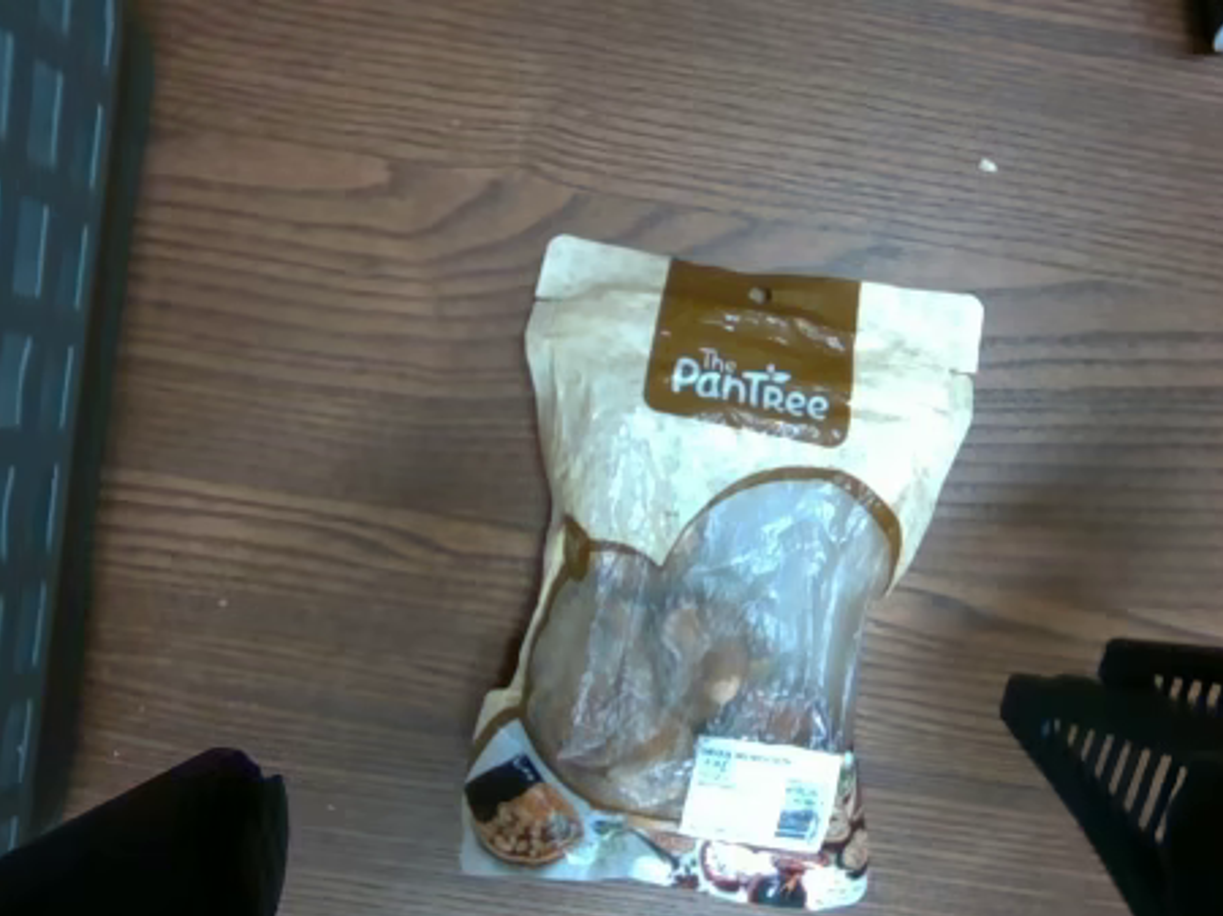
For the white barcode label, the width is 1.8 inches.
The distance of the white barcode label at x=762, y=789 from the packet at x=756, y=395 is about 5.2 inches.
